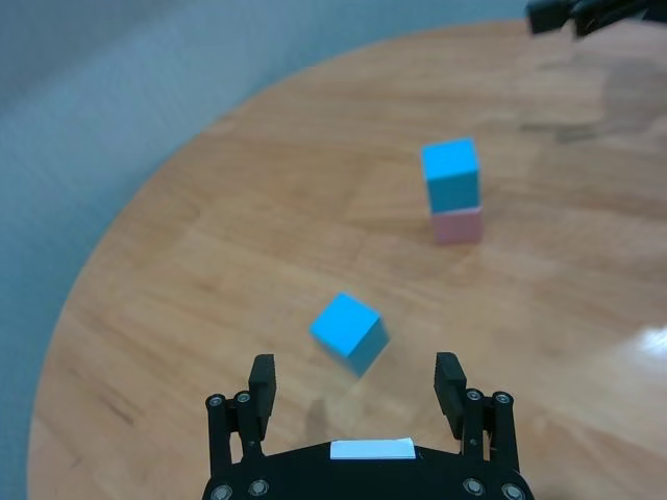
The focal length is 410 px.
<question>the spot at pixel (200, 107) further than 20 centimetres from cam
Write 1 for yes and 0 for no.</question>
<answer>1</answer>
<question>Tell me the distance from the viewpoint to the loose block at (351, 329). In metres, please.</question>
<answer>I'd estimate 0.223 metres.</answer>
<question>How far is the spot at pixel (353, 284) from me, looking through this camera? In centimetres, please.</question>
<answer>Close to 27.8 centimetres.</answer>
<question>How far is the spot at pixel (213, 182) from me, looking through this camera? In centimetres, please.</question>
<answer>Somewhere near 40.5 centimetres.</answer>
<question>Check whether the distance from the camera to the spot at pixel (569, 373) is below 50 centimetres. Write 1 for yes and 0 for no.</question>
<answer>1</answer>
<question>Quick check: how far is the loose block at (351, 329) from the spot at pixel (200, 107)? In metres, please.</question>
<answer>The distance is about 0.360 metres.</answer>
